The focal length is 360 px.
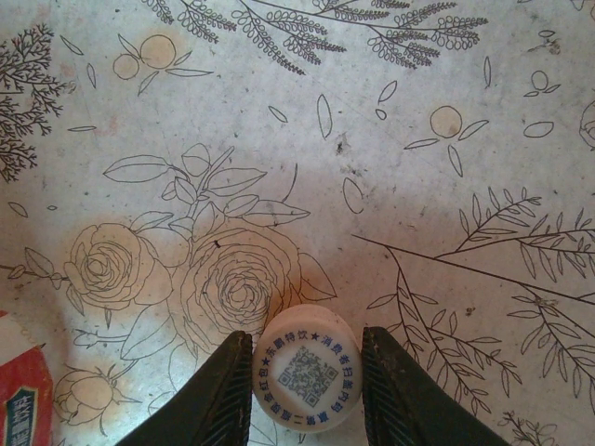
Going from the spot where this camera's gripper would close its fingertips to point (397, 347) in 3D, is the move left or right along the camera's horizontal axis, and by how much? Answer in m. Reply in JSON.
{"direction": "right", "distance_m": 0.019}

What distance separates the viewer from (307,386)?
0.297 ft

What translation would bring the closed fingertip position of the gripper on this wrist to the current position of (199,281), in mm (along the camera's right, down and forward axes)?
(-31, -16, 11)

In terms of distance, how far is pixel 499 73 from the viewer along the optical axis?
0.335 ft

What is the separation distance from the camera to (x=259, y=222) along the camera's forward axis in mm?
106

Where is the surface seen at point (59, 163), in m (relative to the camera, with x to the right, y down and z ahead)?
(-0.075, -0.020, 0.111)

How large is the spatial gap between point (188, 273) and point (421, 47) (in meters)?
0.095

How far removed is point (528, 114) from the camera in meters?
0.101

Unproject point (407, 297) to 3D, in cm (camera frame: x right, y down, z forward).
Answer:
(3.1, 2.0, 10.2)

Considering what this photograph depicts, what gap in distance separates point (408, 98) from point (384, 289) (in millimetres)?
55

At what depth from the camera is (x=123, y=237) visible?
10.9cm

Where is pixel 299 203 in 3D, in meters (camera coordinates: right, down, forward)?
(0.000, -0.007, 0.105)

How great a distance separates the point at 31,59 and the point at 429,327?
0.147 metres

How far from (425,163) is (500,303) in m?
0.044

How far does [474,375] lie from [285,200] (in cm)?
7.2

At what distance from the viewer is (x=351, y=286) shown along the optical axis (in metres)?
0.103

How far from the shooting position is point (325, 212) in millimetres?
104

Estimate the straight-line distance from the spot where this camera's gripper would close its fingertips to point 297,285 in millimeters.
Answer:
17

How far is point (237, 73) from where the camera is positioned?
108 mm

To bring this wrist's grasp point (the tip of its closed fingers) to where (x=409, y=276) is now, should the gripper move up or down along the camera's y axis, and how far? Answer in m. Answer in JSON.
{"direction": "up", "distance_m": 0.018}

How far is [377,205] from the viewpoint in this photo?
0.339 feet
